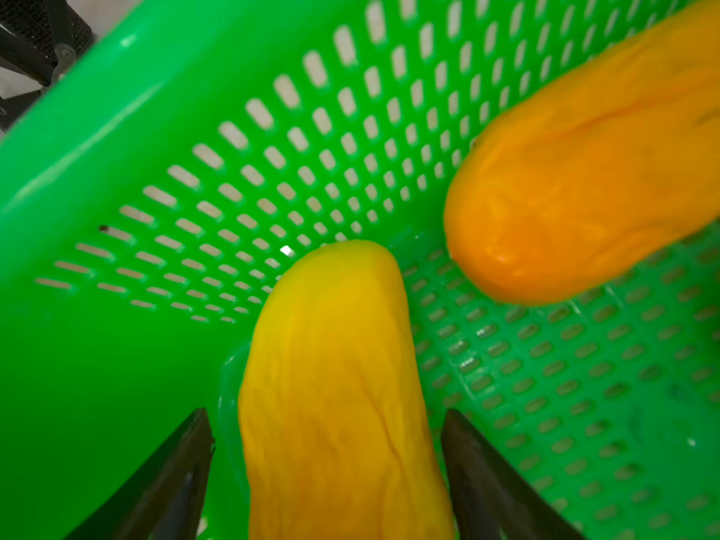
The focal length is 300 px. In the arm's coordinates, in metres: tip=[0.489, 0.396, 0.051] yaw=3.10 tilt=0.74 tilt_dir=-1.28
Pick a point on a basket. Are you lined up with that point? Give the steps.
Basket: at (143, 164)
Where the gripper would land if it went straight down: (332, 431)
Gap right in the image ≈ -0.023 m
Gap up in the image ≈ 0.059 m
Image right, in the arm's axes = (cos(yaw), sin(yaw)) = (cos(3.10), sin(3.10)) = (-0.999, 0.042)
Image up, in the arm's axes = (-sin(yaw), cos(yaw)) = (-0.042, -0.999)
Move = gap right × image right + gap up × image up = -0.023 × (-0.999, 0.042) + 0.059 × (-0.042, -0.999) = (0.020, -0.060) m
Goal = tip + move = (0.489, 0.396) + (0.020, -0.060) = (0.509, 0.336) m
Length of the move = √(0.020² + (-0.060)²) = 0.063 m
Lined up (within 0.02 m)? 0.063 ≥ 0.02, so no
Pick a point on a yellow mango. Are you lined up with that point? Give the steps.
Yellow mango: at (330, 327)
Where the gripper would land if it went straight down: (332, 431)
Gap right in the image ≈ 0.004 m
Gap up in the image ≈ 0.029 m
Image right, in the arm's axes = (cos(yaw), sin(yaw)) = (cos(3.10), sin(3.10)) = (-0.999, 0.042)
Image up, in the arm's axes = (-sin(yaw), cos(yaw)) = (-0.042, -0.999)
Move = gap right × image right + gap up × image up = 0.004 × (-0.999, 0.042) + 0.029 × (-0.042, -0.999) = (-0.005, -0.029) m
Goal = tip + move = (0.489, 0.396) + (-0.005, -0.029) = (0.484, 0.367) m
Length of the move = √((-0.005)² + (-0.029)²) = 0.029 m
Lined up (within 0.02 m)? 0.029 ≥ 0.02, so no
